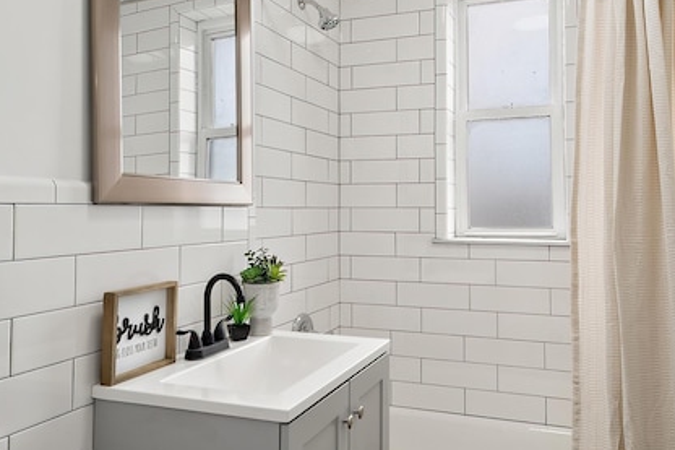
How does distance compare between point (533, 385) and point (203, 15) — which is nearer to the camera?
point (203, 15)

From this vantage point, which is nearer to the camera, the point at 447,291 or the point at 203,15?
the point at 203,15

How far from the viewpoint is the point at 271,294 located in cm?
181

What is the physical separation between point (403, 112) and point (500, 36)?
60 centimetres

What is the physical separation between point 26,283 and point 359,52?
1938 millimetres

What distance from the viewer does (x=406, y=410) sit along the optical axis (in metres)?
2.58

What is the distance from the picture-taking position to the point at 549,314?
232 cm

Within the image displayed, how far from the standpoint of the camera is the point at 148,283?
4.83 feet

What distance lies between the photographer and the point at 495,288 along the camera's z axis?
243 cm

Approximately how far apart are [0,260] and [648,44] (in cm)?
168

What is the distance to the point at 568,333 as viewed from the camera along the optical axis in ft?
7.47

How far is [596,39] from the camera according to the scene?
65.3 inches

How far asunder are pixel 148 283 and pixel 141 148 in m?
0.34

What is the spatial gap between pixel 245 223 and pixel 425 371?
3.95 feet

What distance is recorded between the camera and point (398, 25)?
2.62 metres

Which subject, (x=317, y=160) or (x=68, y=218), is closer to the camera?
(x=68, y=218)

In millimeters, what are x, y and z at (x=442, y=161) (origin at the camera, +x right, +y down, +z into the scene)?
(486, -290, 2543)

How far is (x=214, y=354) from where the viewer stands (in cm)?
159

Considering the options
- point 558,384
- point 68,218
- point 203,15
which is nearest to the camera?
point 68,218

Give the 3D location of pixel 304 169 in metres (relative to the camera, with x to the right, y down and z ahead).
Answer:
(-0.14, -0.24, 2.45)

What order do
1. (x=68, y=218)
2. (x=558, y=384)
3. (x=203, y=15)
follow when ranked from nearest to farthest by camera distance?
(x=68, y=218) < (x=203, y=15) < (x=558, y=384)

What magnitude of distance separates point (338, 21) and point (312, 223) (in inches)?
35.4

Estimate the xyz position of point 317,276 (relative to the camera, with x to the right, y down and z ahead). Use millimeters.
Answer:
(-86, 237, 2543)
